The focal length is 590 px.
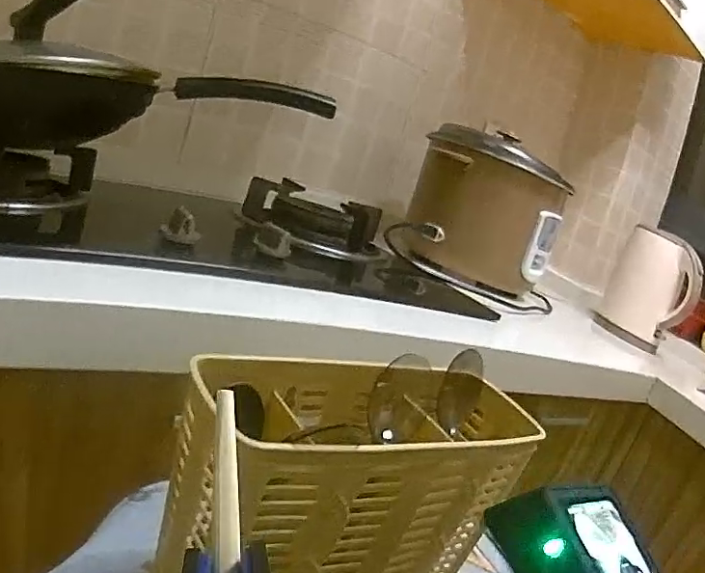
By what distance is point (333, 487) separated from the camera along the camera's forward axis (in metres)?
0.23

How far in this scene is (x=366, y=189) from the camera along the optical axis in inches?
46.71

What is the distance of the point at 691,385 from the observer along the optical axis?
0.98 meters

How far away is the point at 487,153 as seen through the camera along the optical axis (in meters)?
0.92

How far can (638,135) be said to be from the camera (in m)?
1.34

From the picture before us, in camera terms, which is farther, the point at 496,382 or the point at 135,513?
the point at 496,382

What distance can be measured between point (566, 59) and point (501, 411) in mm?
1330

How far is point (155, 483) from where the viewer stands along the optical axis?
405 millimetres

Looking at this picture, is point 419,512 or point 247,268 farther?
point 247,268

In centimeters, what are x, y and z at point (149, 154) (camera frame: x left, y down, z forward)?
(31.8, -22.6, 91.9)

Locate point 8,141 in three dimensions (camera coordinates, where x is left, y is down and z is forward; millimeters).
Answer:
(322, -159, 500)

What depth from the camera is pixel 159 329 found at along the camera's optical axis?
38.6cm

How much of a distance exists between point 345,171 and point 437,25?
1.240 ft

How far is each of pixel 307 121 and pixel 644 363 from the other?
2.411 feet

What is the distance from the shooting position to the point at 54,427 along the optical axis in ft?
1.23

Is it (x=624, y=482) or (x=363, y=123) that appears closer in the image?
(x=624, y=482)

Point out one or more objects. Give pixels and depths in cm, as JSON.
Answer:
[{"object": "slotted basket", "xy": [355, 544], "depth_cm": 25.2}]

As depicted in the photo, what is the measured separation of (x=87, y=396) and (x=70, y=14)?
26.52 inches
